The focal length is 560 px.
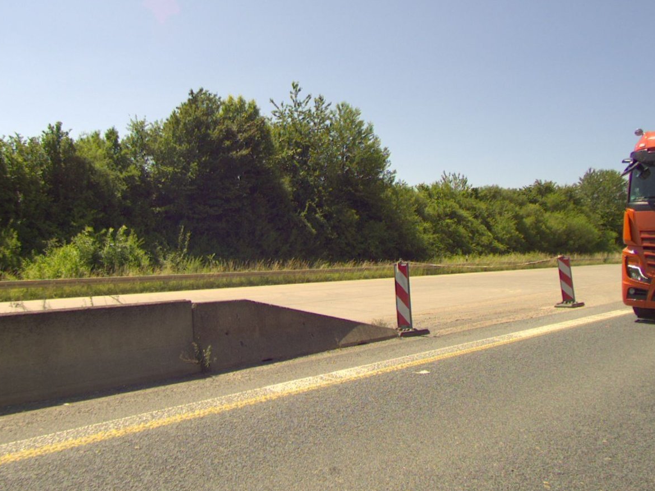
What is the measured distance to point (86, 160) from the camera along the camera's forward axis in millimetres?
30578

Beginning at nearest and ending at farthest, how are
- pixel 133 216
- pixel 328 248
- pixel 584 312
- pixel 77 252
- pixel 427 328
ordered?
pixel 427 328 < pixel 584 312 < pixel 77 252 < pixel 133 216 < pixel 328 248

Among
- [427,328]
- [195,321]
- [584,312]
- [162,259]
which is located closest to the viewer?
[195,321]

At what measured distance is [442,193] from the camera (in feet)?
199

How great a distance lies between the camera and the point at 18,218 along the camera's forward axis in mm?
26506

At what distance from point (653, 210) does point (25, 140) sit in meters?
29.9

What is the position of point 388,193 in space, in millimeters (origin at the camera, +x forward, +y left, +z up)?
(47439, -4881, 4112)

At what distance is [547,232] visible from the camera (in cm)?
6716

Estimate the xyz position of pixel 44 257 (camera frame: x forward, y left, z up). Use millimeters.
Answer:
(24424, 13227, -577)

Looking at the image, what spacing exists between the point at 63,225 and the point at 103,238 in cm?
246

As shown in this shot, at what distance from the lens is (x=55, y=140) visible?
30.9m

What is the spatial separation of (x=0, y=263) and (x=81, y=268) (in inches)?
143

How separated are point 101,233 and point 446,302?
19.4 m

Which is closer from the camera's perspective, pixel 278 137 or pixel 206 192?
pixel 206 192

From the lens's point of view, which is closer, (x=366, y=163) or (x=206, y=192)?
(x=206, y=192)

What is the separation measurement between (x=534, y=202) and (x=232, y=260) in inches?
1786

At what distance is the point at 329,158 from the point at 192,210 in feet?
47.3

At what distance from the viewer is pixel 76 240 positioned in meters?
27.3

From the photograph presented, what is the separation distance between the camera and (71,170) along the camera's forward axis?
3026 cm

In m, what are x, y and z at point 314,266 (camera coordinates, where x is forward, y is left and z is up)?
(34.27, 0.89, -1.22)

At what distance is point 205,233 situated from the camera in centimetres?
3516

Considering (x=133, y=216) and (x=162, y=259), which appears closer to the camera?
(x=162, y=259)

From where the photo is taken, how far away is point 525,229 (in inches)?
2565
